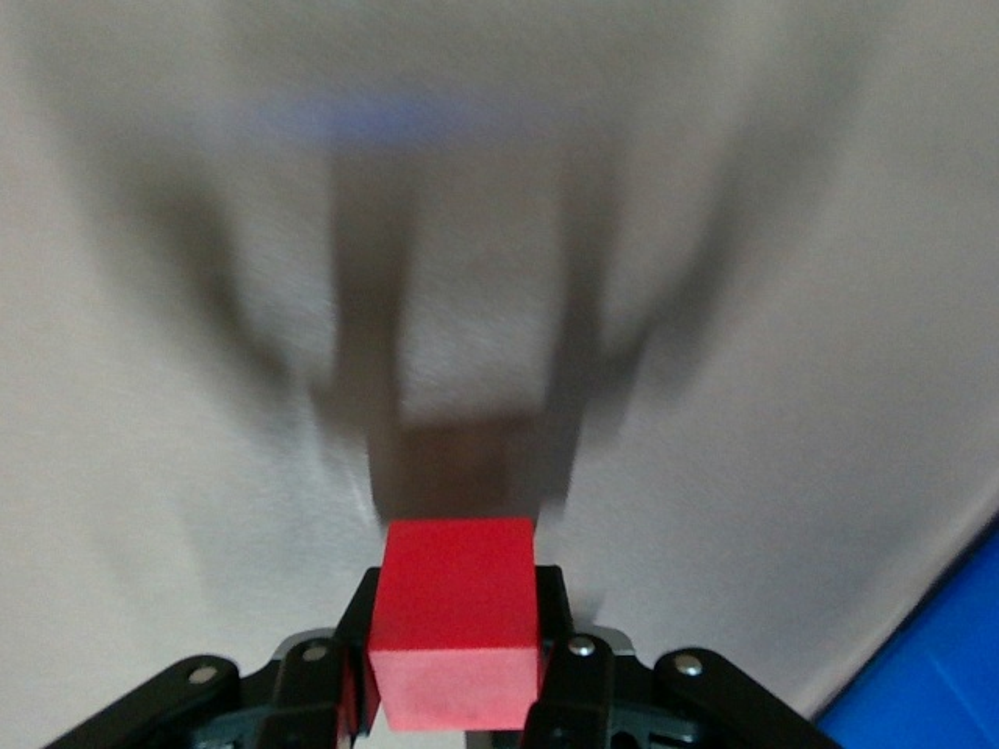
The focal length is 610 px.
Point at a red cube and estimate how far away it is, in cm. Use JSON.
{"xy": [458, 621], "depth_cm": 12.4}
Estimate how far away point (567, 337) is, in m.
0.147
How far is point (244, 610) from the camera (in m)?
0.194
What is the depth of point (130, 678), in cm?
20.8
